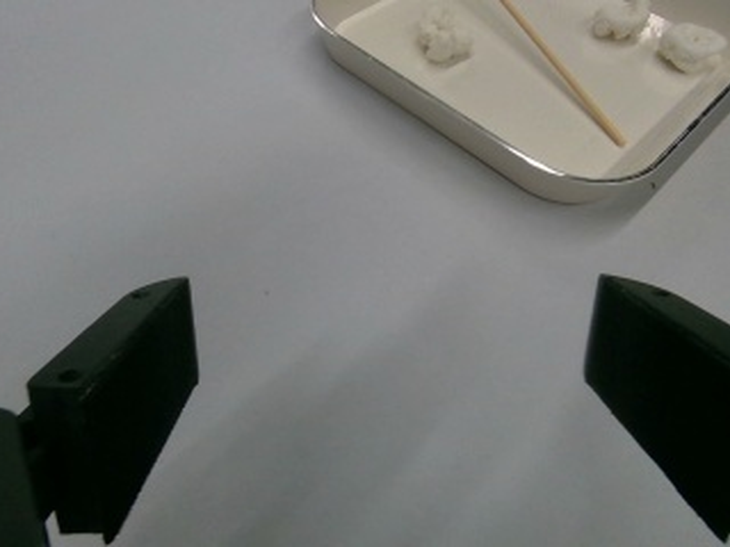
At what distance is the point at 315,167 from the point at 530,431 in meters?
0.110

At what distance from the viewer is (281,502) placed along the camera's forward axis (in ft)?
0.390

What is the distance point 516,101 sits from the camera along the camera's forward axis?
201mm

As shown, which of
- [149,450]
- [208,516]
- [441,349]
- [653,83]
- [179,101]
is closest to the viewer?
[149,450]

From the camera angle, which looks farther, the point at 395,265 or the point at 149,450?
the point at 395,265

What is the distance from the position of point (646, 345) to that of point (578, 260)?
8.5 cm

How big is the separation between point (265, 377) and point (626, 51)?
0.209m

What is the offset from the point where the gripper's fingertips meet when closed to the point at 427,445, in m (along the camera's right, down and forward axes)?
(0.013, 0.037, 0.015)

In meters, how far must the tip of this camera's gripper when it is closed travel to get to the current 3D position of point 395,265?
0.045

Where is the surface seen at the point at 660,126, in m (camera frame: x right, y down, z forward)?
(0.115, -0.057, 0.198)

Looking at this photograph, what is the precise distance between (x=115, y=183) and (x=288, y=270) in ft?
0.235

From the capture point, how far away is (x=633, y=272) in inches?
6.41

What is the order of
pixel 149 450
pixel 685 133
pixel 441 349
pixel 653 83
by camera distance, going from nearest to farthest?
1. pixel 149 450
2. pixel 441 349
3. pixel 685 133
4. pixel 653 83

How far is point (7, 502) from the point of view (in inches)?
1.84

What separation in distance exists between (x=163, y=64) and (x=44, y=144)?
0.059 metres

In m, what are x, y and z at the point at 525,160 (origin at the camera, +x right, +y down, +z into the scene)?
(0.051, -0.036, 0.161)

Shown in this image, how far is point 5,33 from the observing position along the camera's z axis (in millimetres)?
208

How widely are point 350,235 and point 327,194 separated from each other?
0.063ft

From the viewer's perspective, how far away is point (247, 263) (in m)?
0.154

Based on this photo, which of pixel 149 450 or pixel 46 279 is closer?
pixel 149 450

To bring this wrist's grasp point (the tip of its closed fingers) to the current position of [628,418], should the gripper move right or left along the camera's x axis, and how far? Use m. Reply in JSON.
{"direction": "right", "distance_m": 0.043}

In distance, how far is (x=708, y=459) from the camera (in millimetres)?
73

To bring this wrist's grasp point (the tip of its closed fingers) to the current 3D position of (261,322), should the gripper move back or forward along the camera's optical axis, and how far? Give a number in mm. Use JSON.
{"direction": "forward", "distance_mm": 30}

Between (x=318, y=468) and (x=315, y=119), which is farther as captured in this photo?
(x=315, y=119)

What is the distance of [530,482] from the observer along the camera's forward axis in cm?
12.6

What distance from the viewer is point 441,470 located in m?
0.126

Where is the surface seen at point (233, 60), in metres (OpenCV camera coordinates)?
(-0.056, -0.091, 0.207)
